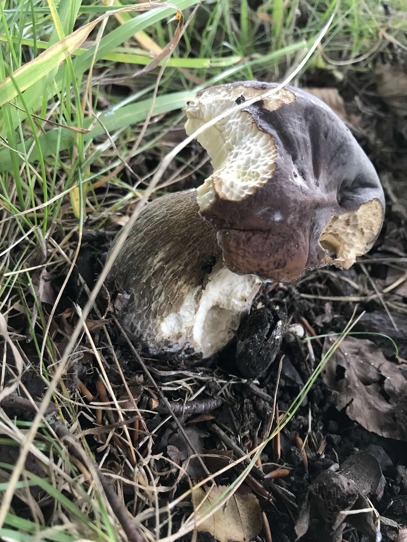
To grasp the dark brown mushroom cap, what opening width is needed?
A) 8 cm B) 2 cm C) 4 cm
A
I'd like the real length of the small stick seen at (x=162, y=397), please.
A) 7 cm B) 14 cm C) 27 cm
A
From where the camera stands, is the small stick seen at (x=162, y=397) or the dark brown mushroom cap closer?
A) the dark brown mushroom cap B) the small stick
A
